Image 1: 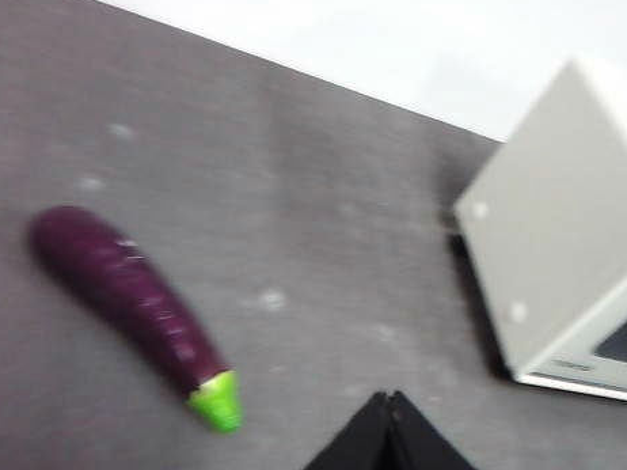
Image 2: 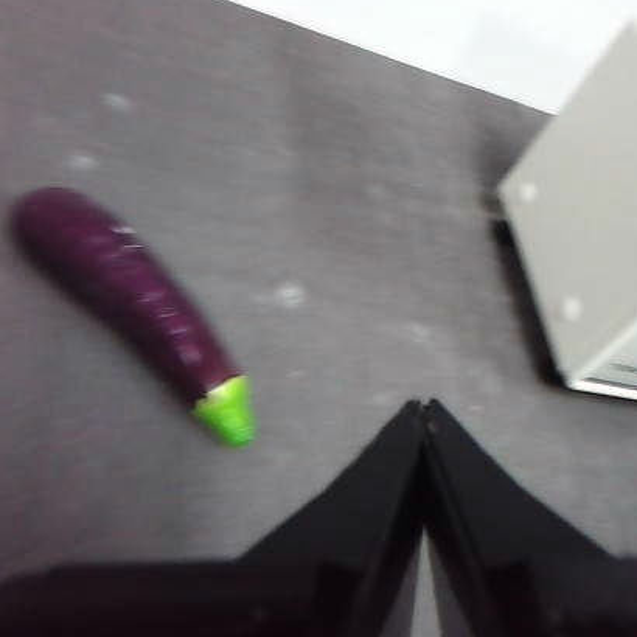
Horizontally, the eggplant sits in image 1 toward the left.
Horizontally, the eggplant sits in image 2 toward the left.
